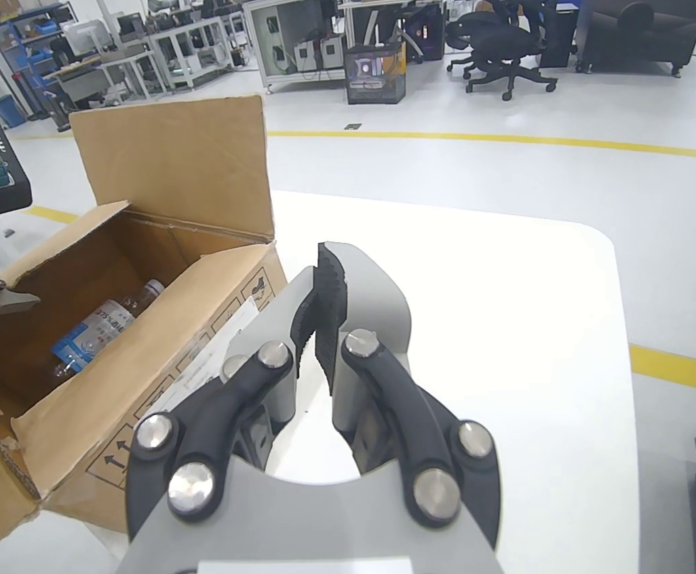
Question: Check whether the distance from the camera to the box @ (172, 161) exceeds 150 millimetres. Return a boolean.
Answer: True

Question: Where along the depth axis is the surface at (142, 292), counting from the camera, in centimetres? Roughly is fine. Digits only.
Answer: 44

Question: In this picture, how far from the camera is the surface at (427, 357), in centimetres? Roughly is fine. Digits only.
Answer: 38

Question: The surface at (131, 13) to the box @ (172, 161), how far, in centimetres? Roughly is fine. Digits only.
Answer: 598

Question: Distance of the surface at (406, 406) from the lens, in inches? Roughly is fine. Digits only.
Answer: 3

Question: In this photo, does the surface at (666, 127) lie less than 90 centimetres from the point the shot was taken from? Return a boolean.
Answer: False

